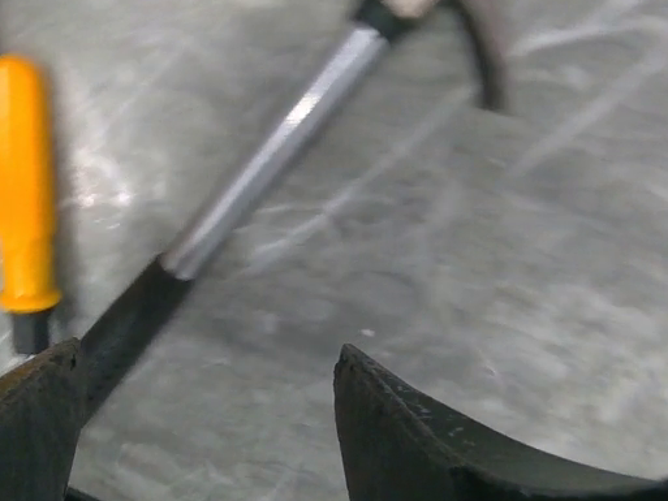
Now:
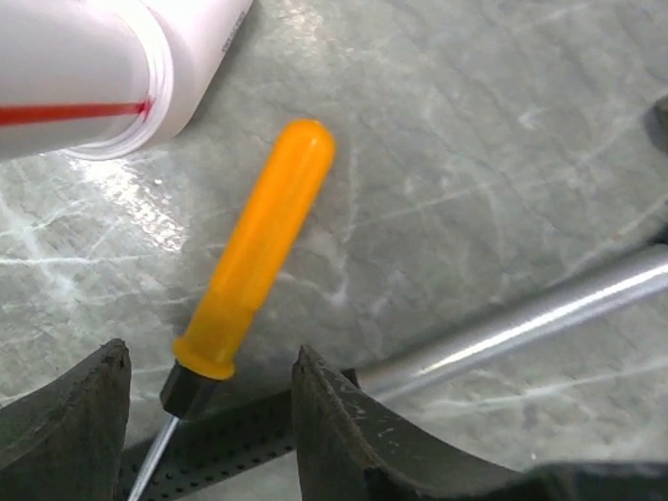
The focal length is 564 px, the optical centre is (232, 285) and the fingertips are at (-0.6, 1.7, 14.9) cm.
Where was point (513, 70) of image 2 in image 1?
out of view
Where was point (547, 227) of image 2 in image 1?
[259, 53]
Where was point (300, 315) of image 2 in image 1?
[102, 228]
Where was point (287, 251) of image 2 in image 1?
[44, 178]
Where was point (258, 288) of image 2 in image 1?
[31, 217]
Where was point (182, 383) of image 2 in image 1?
[21, 326]
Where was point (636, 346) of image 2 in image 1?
[395, 123]
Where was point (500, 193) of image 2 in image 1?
[203, 42]
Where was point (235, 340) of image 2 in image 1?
[40, 272]
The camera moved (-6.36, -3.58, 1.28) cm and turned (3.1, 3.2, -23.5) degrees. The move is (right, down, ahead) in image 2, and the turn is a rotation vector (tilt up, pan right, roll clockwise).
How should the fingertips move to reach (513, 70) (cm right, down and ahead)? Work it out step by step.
In image 1: out of view, so can't triangulate
Depth by eye ≈ 14.4 cm
Right of the camera ≈ 7.3 cm
Down from the camera ≈ -5.6 cm
From the fingertips = (right, down, depth) - fingertips = (7.3, -5.6, 14.4) - (-0.6, 1.7, 14.9) = (7.9, -7.3, -0.5) cm
Would closing now pinch that exact spot? no
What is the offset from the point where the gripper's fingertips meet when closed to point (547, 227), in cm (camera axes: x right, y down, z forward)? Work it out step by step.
In image 1: (259, 53)
Lens distortion: small
Corrected for the turn = (259, 53) rotated by (-3.1, -3.2, 23.5) degrees = (310, 111)
Parallax in x = 310 - 547 = -237 px
Pixels from centre = 310 - 232 = 78 px
Depth = (focal length * move right - pixels from centre * move ahead) / parallax = (564 * (-6.36) - 78 * 1.28) / (-237) = (-3587.04 - 99.84) / (-237) = -3686.88 / (-237) = 15.6 cm
Right of the camera = (x - centre x) * depth / focal length = (547 - 232) * 15.6 / 564 = 8.7 cm
Down from the camera = (y - centre y) * depth / focal length = (227 - 285) * 15.6 / 564 = -1.6 cm
From the fingertips = (right, down, depth) - fingertips = (8.7, -1.6, 15.6) - (-0.6, 1.7, 14.9) = (9.3, -3.3, 0.7) cm
Would closing now pinch that exact spot? no
